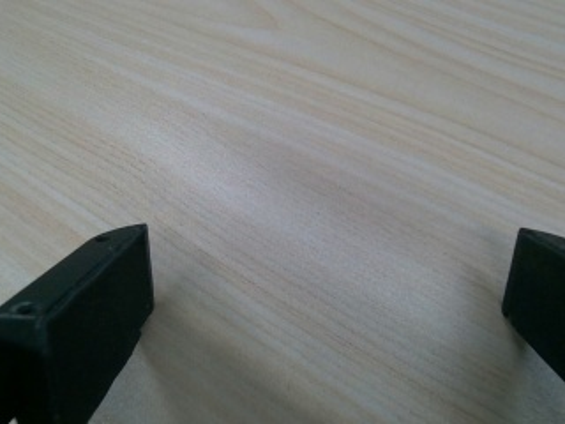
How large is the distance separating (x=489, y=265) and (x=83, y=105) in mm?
139

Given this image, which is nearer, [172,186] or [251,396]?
[251,396]

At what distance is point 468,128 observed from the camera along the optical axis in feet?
0.414

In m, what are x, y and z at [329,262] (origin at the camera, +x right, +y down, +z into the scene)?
(0.013, 0.014, 0.107)

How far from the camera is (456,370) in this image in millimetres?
94

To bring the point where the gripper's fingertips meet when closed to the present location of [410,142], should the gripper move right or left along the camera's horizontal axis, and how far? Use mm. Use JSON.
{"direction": "right", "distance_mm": 31}

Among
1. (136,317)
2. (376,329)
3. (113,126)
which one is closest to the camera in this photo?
(136,317)

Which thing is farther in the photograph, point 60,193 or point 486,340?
point 60,193

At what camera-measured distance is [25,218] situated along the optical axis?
114mm

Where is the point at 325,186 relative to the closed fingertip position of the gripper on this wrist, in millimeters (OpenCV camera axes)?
(2, -14, 5)

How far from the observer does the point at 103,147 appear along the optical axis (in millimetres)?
125

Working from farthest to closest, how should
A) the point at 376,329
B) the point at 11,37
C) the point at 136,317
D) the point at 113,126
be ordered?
the point at 11,37, the point at 113,126, the point at 376,329, the point at 136,317

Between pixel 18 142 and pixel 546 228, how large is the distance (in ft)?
0.548

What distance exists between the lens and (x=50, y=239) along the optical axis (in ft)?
0.364

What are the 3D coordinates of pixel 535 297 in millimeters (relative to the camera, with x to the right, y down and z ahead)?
(51, 17, 76)

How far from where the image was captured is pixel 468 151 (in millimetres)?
122

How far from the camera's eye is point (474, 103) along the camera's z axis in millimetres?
131

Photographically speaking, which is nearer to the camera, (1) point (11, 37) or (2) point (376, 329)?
(2) point (376, 329)

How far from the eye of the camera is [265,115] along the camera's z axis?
0.130 m

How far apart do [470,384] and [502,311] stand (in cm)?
2.1

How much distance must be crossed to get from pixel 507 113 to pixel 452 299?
70 millimetres

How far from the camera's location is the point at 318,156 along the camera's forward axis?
122 mm

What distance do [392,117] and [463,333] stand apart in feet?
0.233

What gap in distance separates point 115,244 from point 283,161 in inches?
2.50

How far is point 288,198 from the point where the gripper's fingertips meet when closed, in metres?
0.014

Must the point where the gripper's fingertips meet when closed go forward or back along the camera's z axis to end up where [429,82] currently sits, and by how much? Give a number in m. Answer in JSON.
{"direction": "forward", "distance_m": 0.023}

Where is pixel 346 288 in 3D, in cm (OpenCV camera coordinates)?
(1.7, 2.1, 10.3)
